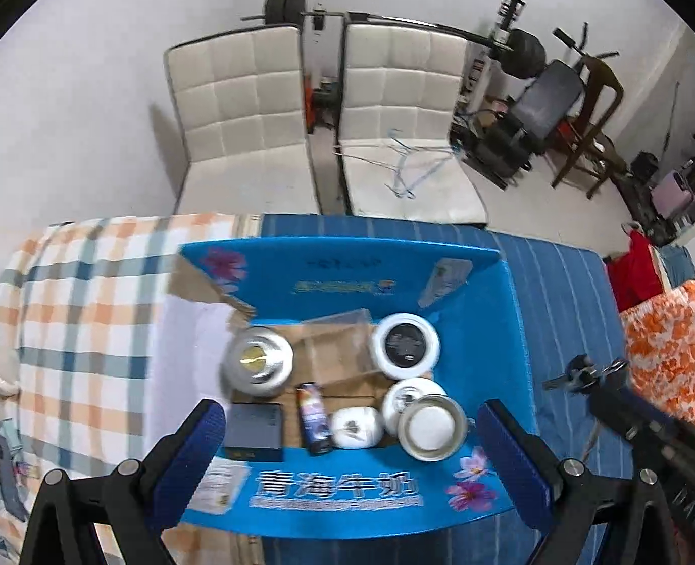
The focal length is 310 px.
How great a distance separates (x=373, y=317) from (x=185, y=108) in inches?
33.12

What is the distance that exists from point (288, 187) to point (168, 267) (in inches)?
20.88

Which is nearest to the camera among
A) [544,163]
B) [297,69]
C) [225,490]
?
[225,490]

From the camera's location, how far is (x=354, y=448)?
280mm

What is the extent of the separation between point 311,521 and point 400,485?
8.9 centimetres

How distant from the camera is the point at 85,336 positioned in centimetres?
31.4

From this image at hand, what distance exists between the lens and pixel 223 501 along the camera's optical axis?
0.192 metres

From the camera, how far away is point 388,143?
36.91 inches

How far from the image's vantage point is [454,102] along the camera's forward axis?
85.4cm

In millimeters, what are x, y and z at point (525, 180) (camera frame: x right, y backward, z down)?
(1063, -1577, -640)

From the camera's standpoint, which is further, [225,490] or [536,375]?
[536,375]

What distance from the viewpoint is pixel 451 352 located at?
318mm

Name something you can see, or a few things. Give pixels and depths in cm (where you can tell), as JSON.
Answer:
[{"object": "round white jar", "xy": [406, 345], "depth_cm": 31.5}, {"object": "open metal tin", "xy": [431, 425], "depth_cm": 25.0}, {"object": "blue box", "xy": [347, 516], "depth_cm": 19.2}, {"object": "blue striped cloth", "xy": [564, 310], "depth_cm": 39.0}, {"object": "clear plastic box", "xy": [342, 340]}]

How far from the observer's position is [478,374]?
0.921 feet

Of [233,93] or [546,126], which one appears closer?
[233,93]

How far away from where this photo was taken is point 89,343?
0.311m

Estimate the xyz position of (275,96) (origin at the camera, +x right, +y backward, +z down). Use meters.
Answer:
(-0.208, -0.769, -0.545)

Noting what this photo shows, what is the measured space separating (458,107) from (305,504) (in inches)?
86.12
